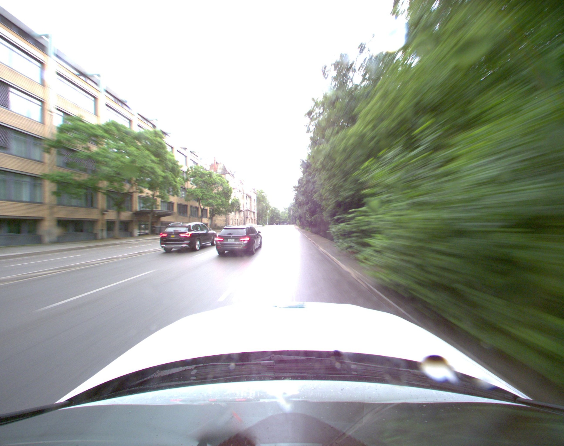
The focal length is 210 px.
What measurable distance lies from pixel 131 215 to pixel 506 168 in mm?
41493

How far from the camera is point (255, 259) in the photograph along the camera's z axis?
877 centimetres

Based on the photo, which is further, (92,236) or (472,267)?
(92,236)

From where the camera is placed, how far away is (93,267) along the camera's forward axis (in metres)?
7.73

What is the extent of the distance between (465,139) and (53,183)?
29398 millimetres

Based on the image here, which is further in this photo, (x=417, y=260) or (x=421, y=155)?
(x=421, y=155)

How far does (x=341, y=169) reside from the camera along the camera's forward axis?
7.82 m

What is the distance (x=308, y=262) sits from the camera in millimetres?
8111

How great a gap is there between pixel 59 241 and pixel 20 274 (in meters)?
23.8

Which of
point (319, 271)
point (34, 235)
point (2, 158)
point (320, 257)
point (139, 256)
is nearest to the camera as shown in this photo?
point (319, 271)

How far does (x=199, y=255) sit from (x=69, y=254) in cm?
830

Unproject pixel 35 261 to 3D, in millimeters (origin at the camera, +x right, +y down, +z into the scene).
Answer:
(-12141, 1888, 10240)

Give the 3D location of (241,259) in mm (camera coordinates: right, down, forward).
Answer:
(-1874, 1591, 8947)

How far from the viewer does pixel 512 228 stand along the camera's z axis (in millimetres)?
2390

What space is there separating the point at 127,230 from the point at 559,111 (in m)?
42.5

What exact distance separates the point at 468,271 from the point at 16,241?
32.5m

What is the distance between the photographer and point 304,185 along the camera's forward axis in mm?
20461

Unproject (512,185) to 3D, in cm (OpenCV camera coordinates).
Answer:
(234, -37, 218)

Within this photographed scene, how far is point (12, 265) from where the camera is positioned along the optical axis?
9.13 metres

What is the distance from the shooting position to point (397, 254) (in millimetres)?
3367

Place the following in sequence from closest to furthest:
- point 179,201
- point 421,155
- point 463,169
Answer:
point 463,169 → point 421,155 → point 179,201

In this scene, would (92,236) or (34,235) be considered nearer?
(34,235)

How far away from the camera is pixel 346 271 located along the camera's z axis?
20.9ft
